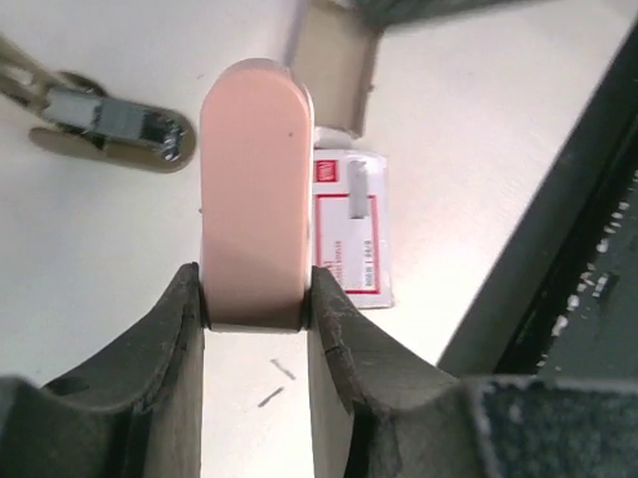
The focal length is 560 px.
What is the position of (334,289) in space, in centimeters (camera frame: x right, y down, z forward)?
(0.3, 1.1, 12.6)

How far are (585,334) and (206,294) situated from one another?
0.219m

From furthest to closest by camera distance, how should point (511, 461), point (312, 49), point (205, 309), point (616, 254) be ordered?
point (616, 254)
point (312, 49)
point (205, 309)
point (511, 461)

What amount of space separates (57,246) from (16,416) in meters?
0.200

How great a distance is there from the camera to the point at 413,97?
0.276 metres

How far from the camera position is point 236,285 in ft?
0.394

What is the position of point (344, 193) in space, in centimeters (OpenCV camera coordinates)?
(1.0, -1.9, 24.0)

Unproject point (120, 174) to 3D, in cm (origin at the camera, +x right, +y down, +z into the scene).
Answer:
(-8.5, -2.8, 23.0)

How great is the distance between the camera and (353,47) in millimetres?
269

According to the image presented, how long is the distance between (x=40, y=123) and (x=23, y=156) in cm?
1.6

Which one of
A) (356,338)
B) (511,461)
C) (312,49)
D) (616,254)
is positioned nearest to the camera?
(511,461)

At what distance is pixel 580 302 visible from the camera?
0.279 metres

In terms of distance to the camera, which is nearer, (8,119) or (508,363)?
(8,119)

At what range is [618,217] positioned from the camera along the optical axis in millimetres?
294

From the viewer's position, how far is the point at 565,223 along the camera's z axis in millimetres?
293

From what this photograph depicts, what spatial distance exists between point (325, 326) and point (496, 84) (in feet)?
0.748

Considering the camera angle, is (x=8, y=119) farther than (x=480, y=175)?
No

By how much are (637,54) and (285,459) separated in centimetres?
29.1

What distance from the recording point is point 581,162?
303mm

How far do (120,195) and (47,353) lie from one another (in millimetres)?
70

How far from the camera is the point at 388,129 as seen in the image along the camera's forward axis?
0.883 ft

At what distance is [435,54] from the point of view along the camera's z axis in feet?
0.931

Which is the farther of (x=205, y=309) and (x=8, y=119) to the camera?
(x=8, y=119)
